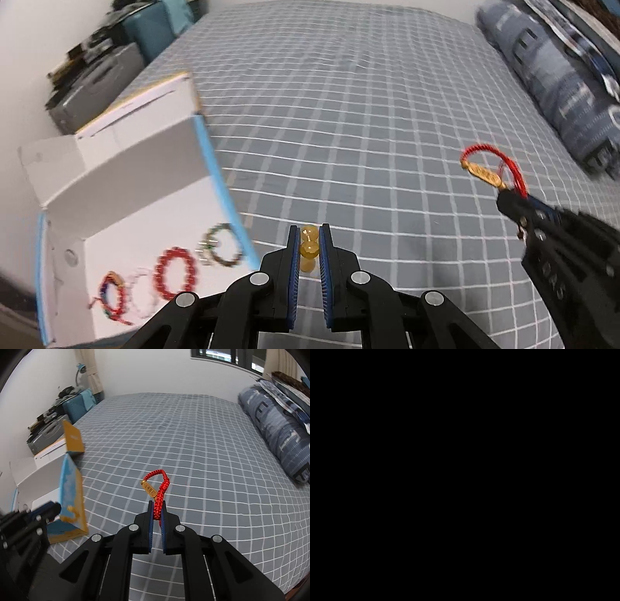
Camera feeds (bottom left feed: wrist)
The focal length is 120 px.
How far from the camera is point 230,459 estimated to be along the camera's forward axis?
40.9cm

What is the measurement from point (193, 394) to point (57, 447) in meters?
1.095

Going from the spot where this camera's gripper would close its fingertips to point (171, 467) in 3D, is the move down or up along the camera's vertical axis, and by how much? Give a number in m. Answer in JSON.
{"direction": "up", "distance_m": 0.061}

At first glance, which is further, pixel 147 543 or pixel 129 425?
pixel 129 425

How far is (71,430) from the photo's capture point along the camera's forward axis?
355 millimetres

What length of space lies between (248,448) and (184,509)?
0.477 meters

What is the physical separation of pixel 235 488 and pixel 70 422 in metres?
1.304

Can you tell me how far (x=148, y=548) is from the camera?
2.43 inches

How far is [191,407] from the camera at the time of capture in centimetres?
76.5

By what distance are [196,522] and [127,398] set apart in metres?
1.156

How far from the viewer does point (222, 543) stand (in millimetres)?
55

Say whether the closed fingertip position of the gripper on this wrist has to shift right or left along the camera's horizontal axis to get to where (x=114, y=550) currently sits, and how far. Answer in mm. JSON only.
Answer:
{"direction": "left", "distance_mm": 24}

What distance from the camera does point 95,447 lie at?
20.41 inches

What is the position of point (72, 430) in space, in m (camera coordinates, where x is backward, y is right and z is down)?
(-0.366, -0.347, -0.182)

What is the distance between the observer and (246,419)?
65.0 cm

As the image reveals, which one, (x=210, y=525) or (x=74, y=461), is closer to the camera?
(x=210, y=525)

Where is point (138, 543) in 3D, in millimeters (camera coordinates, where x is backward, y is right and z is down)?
(-64, -12, 41)

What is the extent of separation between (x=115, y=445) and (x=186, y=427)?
37.8 centimetres

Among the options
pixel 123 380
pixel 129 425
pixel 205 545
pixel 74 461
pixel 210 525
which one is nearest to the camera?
pixel 205 545

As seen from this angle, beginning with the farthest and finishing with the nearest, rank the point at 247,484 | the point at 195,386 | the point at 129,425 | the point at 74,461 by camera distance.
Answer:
the point at 195,386 → the point at 129,425 → the point at 74,461 → the point at 247,484

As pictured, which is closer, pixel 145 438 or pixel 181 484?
pixel 181 484

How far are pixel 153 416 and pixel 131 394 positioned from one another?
564 millimetres

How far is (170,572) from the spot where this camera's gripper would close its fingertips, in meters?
0.182

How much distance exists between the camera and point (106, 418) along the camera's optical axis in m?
0.763

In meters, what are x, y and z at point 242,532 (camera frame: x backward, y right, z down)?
(-0.227, 0.218, 0.148)

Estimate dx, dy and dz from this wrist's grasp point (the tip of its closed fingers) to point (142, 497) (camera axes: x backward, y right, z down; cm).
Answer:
(-19.0, -4.4, 2.4)

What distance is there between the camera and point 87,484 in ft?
1.187
